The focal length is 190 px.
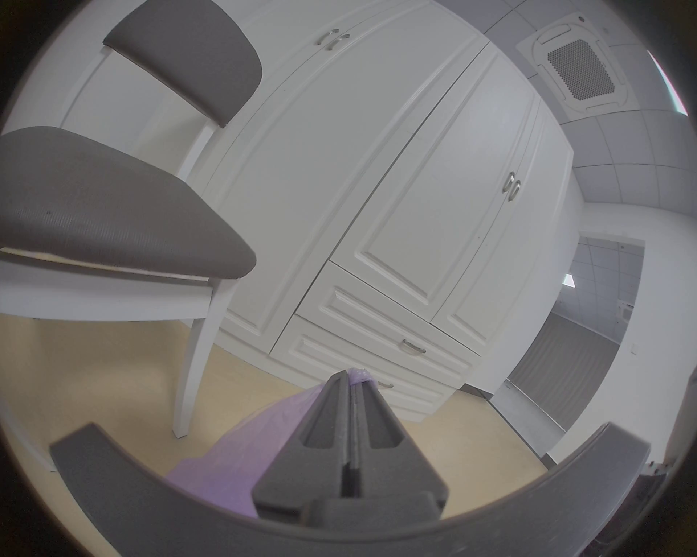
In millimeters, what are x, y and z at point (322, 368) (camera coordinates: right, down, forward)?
(-88, 300, 590)

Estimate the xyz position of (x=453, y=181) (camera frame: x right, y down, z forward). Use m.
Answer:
(0.326, -0.302, 0.494)

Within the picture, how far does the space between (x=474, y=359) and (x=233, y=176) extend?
1.083 meters

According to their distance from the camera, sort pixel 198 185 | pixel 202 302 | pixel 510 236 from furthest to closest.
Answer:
pixel 510 236
pixel 198 185
pixel 202 302

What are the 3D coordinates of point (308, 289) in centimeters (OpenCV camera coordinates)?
(-11.1, 3.0, 52.0)

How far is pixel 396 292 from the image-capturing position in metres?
0.554

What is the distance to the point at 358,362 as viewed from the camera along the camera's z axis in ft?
1.969

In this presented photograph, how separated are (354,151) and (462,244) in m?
0.433

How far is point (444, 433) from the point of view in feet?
2.521

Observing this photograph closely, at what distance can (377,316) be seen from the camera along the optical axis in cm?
56.2

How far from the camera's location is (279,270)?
495 mm

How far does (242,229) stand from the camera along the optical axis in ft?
1.491

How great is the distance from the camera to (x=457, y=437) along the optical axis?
0.772m

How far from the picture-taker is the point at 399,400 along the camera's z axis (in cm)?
67.8

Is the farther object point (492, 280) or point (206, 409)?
point (492, 280)

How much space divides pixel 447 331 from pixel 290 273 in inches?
22.37

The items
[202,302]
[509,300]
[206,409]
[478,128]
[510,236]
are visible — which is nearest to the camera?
[202,302]

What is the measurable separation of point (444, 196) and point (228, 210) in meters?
0.616

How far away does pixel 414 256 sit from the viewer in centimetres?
53.6

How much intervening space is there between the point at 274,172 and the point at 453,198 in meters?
0.521

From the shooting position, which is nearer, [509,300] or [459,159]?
[459,159]

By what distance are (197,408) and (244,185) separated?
0.576 m

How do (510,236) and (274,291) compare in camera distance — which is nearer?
(274,291)
